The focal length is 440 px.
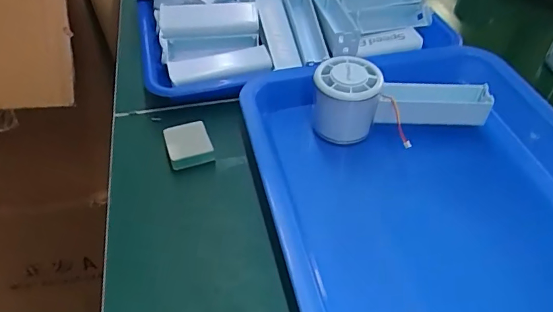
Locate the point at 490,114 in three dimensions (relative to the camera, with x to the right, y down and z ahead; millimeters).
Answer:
(186, -36, 385)

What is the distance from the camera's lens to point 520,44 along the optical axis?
77.8 centimetres

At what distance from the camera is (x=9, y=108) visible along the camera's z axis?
0.47m

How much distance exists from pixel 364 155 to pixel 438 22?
0.21 meters

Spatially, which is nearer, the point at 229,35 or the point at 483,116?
the point at 483,116

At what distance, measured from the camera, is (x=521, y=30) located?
748 millimetres

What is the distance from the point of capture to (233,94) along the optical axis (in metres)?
0.43

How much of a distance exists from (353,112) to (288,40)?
0.19m

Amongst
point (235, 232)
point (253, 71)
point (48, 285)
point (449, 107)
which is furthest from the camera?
point (48, 285)

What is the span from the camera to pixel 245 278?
0.32 meters

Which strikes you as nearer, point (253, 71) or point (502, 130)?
point (502, 130)

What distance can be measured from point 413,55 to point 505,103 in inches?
4.22

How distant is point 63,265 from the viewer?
89.0 centimetres

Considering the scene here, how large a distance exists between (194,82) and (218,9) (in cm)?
8.6

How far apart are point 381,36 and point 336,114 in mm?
165

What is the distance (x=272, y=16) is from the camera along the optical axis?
49.5 centimetres

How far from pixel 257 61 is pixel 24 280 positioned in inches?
29.06

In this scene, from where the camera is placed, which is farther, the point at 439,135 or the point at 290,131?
the point at 290,131

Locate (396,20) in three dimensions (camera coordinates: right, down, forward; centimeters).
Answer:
(13.6, -15.4, 50.4)

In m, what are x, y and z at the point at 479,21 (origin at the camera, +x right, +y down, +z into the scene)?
(0.308, -0.204, 0.671)

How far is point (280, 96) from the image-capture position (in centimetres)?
41.8

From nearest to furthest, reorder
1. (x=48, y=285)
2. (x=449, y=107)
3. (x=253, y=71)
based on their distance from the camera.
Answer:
1. (x=449, y=107)
2. (x=253, y=71)
3. (x=48, y=285)

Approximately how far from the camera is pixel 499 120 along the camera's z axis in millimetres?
387
